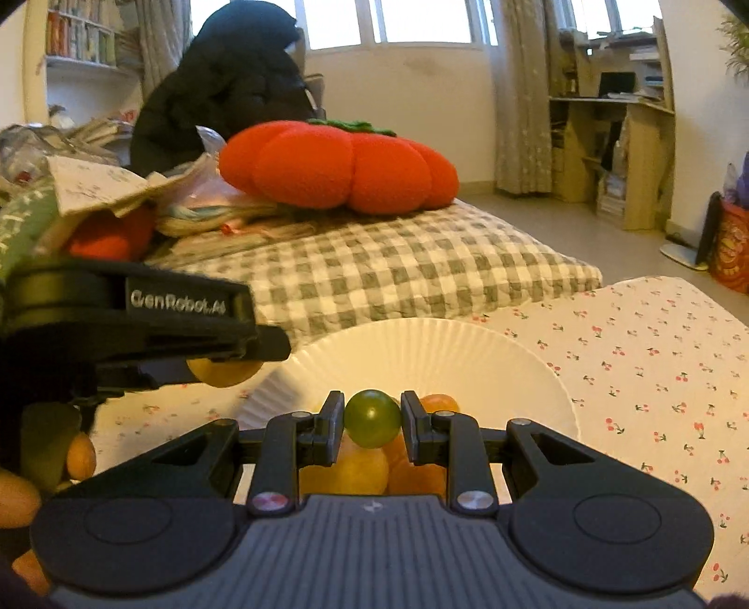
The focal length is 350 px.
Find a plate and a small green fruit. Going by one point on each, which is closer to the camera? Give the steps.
Plate: at (421, 352), depth ~ 27.1 cm
Small green fruit: at (373, 418), depth ~ 13.2 cm
Comparison: 13.2 < 27.1
Closer: small green fruit
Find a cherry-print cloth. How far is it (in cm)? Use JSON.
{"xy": [655, 375], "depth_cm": 24.2}
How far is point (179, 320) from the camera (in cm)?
9.0
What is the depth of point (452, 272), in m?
0.353
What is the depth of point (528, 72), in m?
1.630
